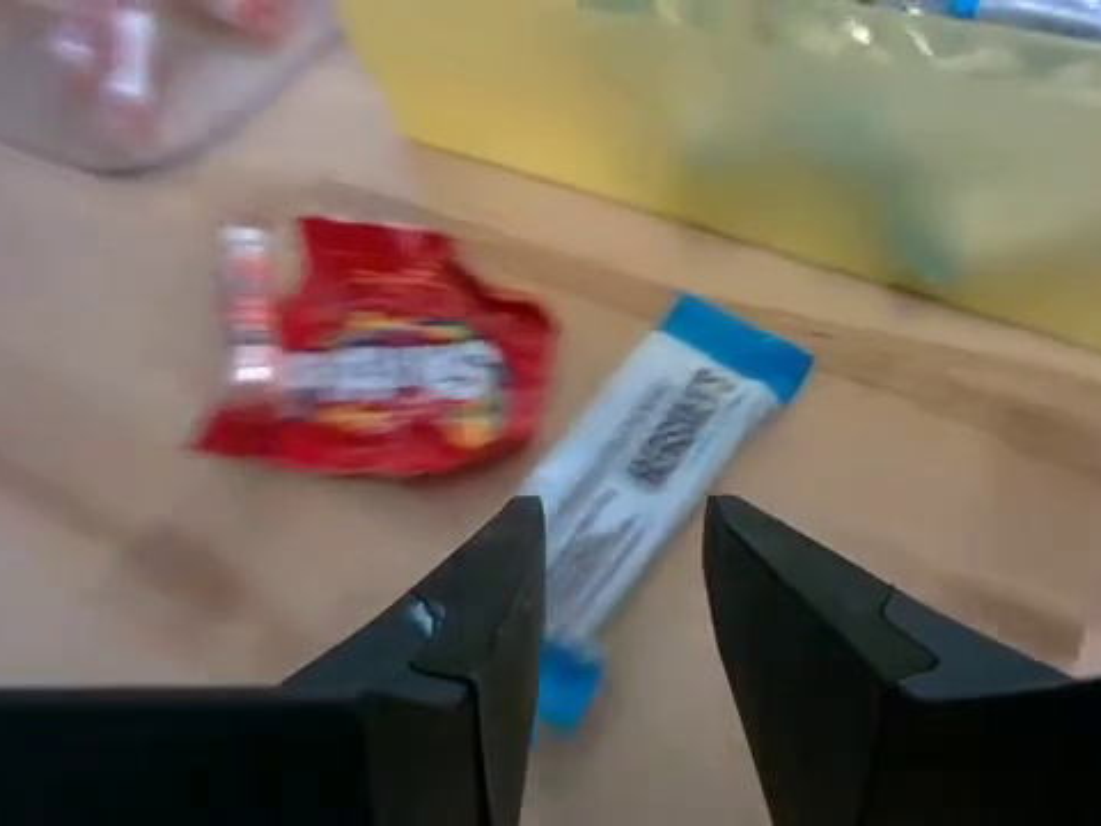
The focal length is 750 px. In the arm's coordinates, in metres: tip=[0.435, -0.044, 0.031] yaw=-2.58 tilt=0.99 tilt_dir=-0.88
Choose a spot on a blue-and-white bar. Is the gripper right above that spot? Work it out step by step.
Blue-and-white bar: at (634, 471)
Spot straight below the gripper: (665, 621)
Offset right in the image ≈ -0.004 m
Offset up in the image ≈ 0.026 m
Image right, in the arm's axes = (cos(yaw), sin(yaw)) = (cos(-2.58), sin(-2.58)) = (-0.846, -0.533)
Image up, in the arm's axes = (-sin(yaw), cos(yaw)) = (0.533, -0.846)
Move = offset right × image right + offset up × image up = -0.004 × (-0.846, -0.533) + 0.026 × (0.533, -0.846) = (0.017, -0.020) m
Goal = tip + move = (0.435, -0.044) + (0.017, -0.020) = (0.452, -0.064) m
Distance to move = √(0.017² + (-0.020)²) = 0.026 m
Lined up (within 0.02 m)? 0.026 ≥ 0.02, so no
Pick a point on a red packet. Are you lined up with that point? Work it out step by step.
Red packet: at (375, 359)
Spot straight below the gripper: (665, 621)
Offset right in the image ≈ -0.063 m
Offset up in the image ≈ 0.063 m
Image right, in the arm's axes = (cos(yaw), sin(yaw)) = (cos(-2.58), sin(-2.58)) = (-0.846, -0.533)
Image up, in the arm's axes = (-sin(yaw), cos(yaw)) = (0.533, -0.846)
Move = offset right × image right + offset up × image up = -0.063 × (-0.846, -0.533) + 0.063 × (0.533, -0.846) = (0.087, -0.020) m
Goal = tip + move = (0.435, -0.044) + (0.087, -0.020) = (0.522, -0.064) m
Distance to move = √(0.087² + (-0.020)²) = 0.089 m
Lined up (within 0.02 m)? 0.089 ≥ 0.02, so no
